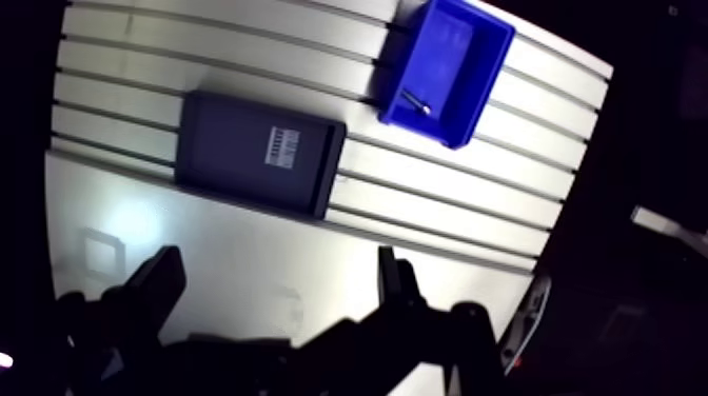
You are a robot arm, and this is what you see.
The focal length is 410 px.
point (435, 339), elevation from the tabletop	0.416 m
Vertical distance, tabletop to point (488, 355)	0.438 m
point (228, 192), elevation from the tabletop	0.000 m
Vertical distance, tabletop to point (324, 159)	0.017 m
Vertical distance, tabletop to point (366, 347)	0.433 m
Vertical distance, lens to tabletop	0.513 m
